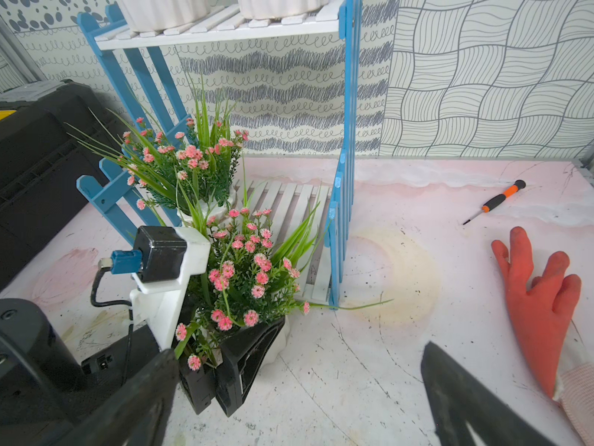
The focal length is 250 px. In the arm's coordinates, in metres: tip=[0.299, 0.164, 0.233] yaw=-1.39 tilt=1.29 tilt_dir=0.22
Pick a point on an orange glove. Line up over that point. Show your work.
Orange glove: at (541, 309)
Where the gripper would land: below the picture
Error right in the picture ≈ 0.250 m
Error up in the picture ≈ 0.107 m
Picture right, in the arm's axes = (cos(yaw), sin(yaw)) = (cos(-1.39), sin(-1.39)) = (0.180, -0.984)
Picture up, in the arm's axes = (-sin(yaw), cos(yaw)) = (0.984, 0.180)
Move = error right · picture right + error up · picture up = 0.250 · (0.180, -0.984) + 0.107 · (0.984, 0.180) = (0.150, -0.227) m
New position = tip + move = (0.299, 0.164) + (0.150, -0.227) = (0.449, -0.063) m
Length of the move = √(0.150² + (-0.227)²) = 0.272 m
Lined up to begin with (within 0.02 m)? 0.272 ≥ 0.02, so no
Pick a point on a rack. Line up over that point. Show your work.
Rack: at (224, 25)
Where the gripper would land: below the picture
Error right in the picture ≈ -0.062 m
Error up in the picture ≈ 0.246 m
Picture right, in the arm's axes = (cos(yaw), sin(yaw)) = (cos(-1.39), sin(-1.39)) = (0.180, -0.984)
Picture up, in the arm's axes = (-sin(yaw), cos(yaw)) = (0.984, 0.180)
Move = error right · picture right + error up · picture up = -0.062 · (0.180, -0.984) + 0.246 · (0.984, 0.180) = (0.231, 0.105) m
New position = tip + move = (0.299, 0.164) + (0.231, 0.105) = (0.530, 0.269) m
Length of the move = √(0.231² + 0.105²) = 0.254 m
Lined up to begin with (within 0.02 m)? 0.254 ≥ 0.02, so no
